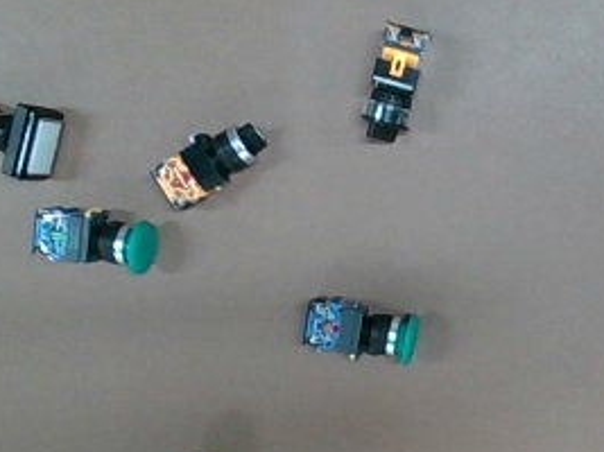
1. More than 1.1 m between the camera and pixel x=272, y=362? Write 1 for yes and 0 for no.
0
2. Pixel x=347, y=258 — depth?
approx. 0.639 m
3. distance from camera to the green push buttons at x=360, y=333?
approx. 0.618 m
4. The green push buttons at x=360, y=333 from pixel x=209, y=279, distance?
approx. 0.121 m
5. Say the depth of pixel x=209, y=279.
approx. 0.662 m
6. How much distance separates the camera from pixel x=1, y=369?
approx. 0.702 m
7. Please compute the straight-line distance between pixel x=473, y=380 and pixel x=596, y=77.
approx. 0.233 m
